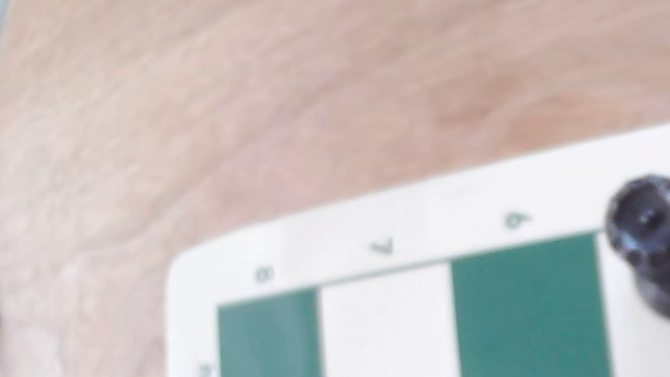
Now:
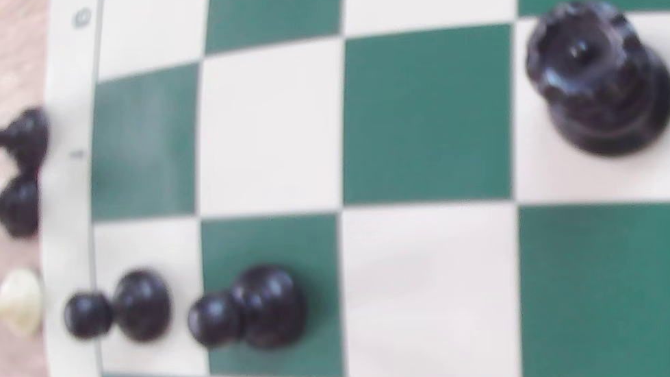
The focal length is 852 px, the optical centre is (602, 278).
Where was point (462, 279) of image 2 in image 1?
out of view
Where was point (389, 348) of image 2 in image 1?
out of view
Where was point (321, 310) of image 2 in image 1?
out of view
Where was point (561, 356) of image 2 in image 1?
out of view
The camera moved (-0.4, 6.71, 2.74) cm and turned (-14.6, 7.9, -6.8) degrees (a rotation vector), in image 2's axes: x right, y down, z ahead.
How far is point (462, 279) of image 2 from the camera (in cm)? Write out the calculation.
In image 1: out of view, so can't triangulate
Depth by eye ~ 16.7 cm
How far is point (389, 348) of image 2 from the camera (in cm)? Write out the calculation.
In image 1: out of view, so can't triangulate
Depth by eye ~ 17.0 cm
